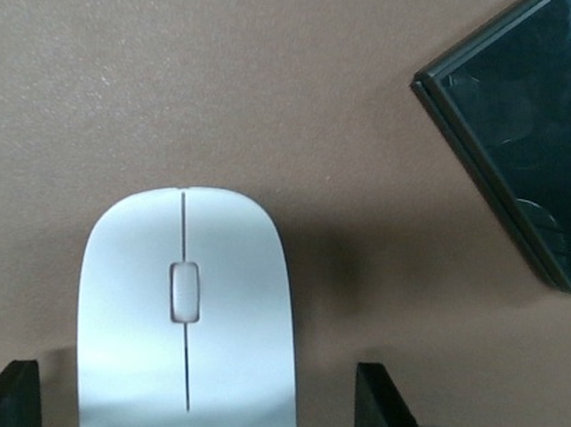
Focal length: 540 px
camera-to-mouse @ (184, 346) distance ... 0.146 metres.
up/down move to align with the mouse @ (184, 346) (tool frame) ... Up 0.017 metres.
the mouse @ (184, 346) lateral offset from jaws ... Left 0.003 metres.
